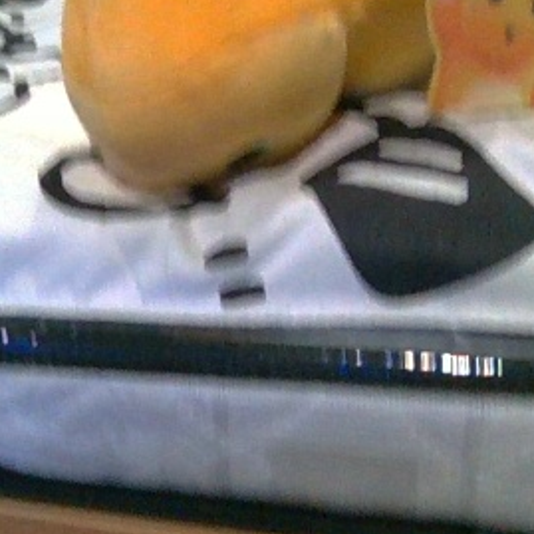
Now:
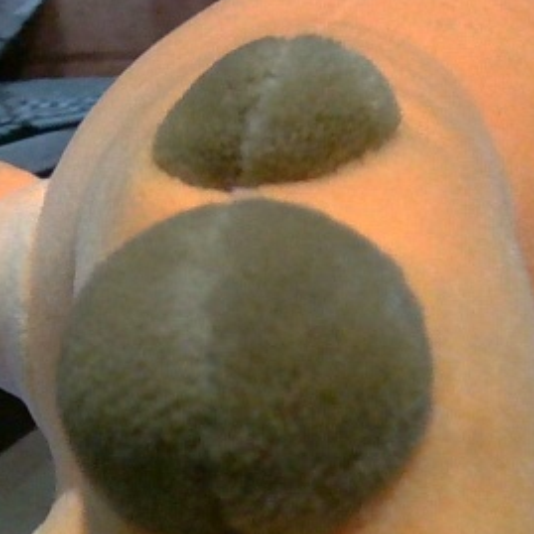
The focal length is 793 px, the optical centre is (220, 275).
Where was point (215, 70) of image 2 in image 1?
moved
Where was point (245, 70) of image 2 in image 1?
moved
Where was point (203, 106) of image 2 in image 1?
moved
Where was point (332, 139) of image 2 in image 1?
moved
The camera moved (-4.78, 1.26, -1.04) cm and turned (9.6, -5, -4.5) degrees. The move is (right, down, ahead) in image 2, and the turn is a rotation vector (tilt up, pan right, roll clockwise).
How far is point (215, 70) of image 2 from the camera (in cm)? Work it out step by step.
In image 1: it moved, so can't triangulate
Depth ≈ 7.1 cm
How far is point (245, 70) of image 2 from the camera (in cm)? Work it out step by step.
In image 1: it moved, so can't triangulate
Depth ≈ 6.8 cm
